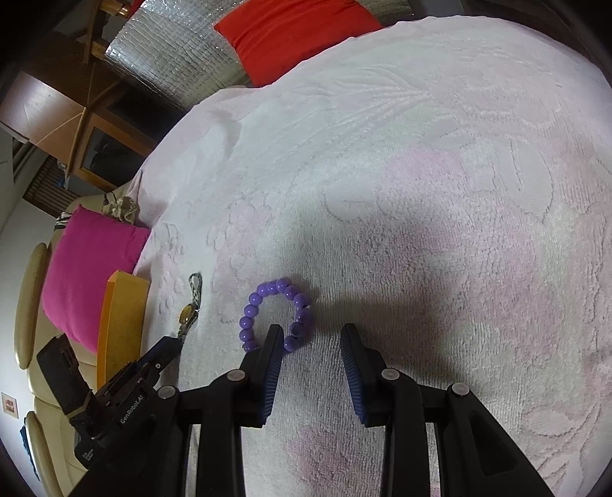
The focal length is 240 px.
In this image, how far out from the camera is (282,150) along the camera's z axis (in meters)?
0.215

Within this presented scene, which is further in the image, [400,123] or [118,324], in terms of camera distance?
[118,324]

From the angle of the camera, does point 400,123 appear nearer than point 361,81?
Yes

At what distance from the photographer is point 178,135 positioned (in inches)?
17.36

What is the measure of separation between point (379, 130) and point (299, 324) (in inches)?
5.87

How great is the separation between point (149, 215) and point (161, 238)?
0.298 meters

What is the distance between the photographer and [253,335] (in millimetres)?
155

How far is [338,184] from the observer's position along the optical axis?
0.152 m

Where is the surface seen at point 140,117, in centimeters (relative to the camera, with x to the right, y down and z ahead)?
(-67.2, -60.4, 59.9)

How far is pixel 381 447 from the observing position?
0.288 ft

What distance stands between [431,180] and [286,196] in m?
0.109

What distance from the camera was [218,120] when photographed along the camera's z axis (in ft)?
1.202

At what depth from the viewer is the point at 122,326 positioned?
0.875 ft

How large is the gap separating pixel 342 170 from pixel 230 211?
5.04 inches

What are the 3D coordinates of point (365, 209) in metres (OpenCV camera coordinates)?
(0.034, -0.036, 0.137)

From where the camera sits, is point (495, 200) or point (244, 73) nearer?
point (495, 200)

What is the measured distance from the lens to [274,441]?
0.392 ft

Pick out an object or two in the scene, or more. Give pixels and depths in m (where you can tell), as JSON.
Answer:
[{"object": "watch", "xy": [187, 315], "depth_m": 0.224}, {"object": "purple bead bracelet", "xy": [248, 310]}]
